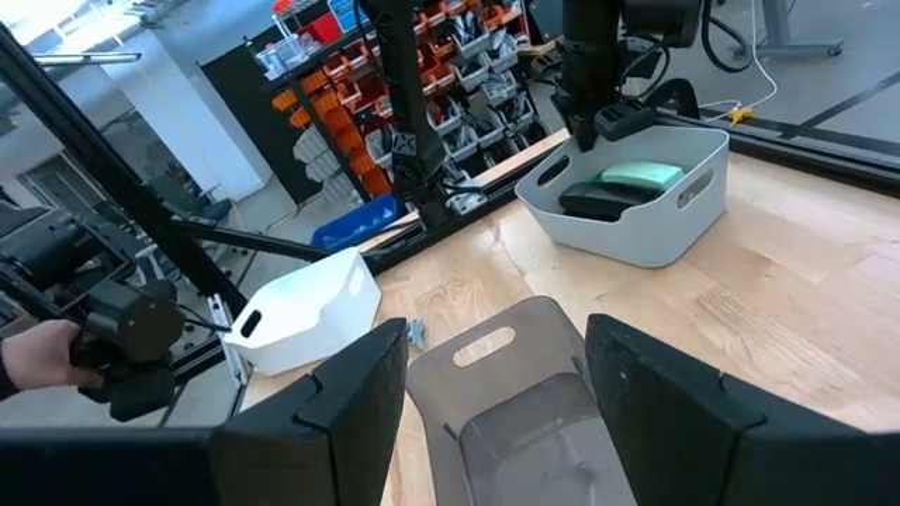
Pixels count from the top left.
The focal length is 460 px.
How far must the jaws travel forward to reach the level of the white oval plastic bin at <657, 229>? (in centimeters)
31.2 centimeters

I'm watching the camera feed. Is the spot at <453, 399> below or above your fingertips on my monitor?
below

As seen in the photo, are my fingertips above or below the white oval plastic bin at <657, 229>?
below

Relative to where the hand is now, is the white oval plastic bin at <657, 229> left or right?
right

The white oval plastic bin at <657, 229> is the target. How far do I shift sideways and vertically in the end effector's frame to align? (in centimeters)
right: 18.3 centimeters, down: 7.1 centimeters

